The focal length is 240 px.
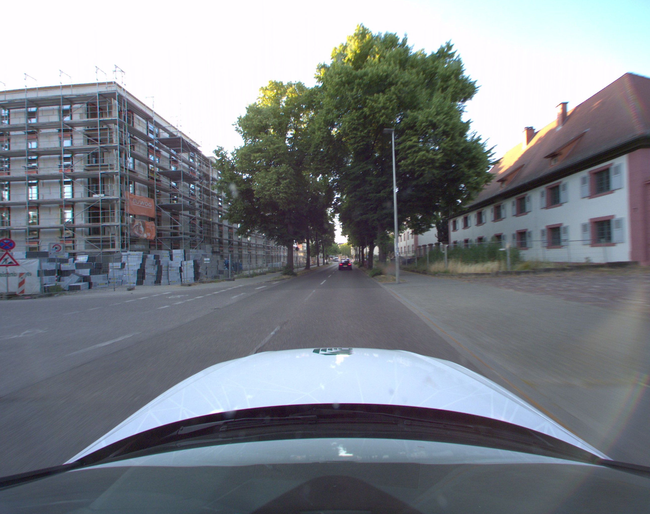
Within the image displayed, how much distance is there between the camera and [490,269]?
13730 millimetres

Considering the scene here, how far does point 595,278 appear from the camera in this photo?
10.1 metres

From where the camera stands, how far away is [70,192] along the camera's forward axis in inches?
795

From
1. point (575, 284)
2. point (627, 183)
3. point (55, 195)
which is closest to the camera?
point (575, 284)

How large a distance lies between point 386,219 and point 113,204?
72.2 ft

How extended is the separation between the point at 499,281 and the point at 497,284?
1.26 meters

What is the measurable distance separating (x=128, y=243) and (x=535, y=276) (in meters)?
27.3

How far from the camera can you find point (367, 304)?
7663 mm

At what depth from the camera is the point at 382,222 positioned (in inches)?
712

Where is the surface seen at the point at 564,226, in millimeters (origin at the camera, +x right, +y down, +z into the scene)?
(16234, -1968, 16804)

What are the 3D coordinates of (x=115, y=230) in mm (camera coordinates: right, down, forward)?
(-17322, -2017, 19710)

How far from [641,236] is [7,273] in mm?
32269

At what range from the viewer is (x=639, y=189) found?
1248cm

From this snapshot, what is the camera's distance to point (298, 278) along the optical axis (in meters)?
21.1

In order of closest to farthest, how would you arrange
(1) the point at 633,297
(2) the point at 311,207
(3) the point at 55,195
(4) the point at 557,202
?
(1) the point at 633,297
(4) the point at 557,202
(3) the point at 55,195
(2) the point at 311,207

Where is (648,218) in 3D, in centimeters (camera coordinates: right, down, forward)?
(1619, -185, 1236)

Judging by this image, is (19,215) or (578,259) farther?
(19,215)

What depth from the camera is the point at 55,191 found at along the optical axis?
20.3m

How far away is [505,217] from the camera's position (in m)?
23.0

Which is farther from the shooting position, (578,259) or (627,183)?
(578,259)

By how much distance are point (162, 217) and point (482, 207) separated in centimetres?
3406

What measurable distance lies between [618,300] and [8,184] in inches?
1493

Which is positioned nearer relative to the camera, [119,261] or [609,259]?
[609,259]
